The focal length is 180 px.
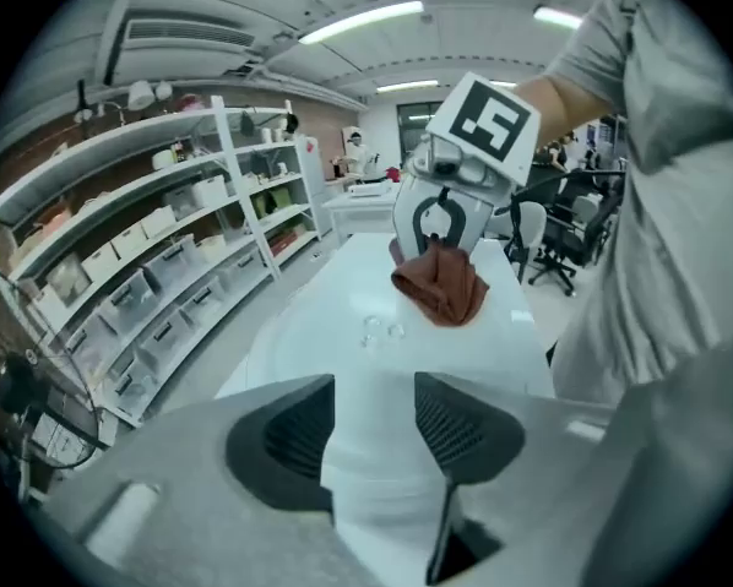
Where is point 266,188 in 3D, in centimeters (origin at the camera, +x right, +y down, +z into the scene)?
(-108.9, -112.5, 170.0)

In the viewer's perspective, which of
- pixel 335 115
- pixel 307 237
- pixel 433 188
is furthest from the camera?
pixel 335 115

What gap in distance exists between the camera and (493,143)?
10.1 cm

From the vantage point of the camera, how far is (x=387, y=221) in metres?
1.334

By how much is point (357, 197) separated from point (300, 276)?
1.108m

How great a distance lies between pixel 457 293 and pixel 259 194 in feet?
7.490

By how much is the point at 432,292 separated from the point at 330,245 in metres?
2.499

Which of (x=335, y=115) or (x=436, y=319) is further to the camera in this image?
(x=335, y=115)

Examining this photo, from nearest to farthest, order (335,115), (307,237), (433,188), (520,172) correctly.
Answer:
1. (520,172)
2. (433,188)
3. (307,237)
4. (335,115)

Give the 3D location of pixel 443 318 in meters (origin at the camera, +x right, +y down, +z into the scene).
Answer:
(0.066, 0.022, 0.152)

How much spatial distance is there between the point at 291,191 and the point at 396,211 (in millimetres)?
2722

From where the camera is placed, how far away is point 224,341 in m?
1.411

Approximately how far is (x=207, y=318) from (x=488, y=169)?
1981 millimetres

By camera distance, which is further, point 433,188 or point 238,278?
point 238,278

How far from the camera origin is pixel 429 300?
149 millimetres

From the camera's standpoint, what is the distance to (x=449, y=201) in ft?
0.523

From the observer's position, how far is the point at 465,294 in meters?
0.145

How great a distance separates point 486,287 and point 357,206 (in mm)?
1237

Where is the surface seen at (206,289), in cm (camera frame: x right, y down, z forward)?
(-134.5, -1.9, 129.3)

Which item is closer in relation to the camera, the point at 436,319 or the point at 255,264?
the point at 436,319

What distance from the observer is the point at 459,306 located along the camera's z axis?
0.146 m

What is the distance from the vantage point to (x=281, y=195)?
2073 mm

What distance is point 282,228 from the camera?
7.812 feet
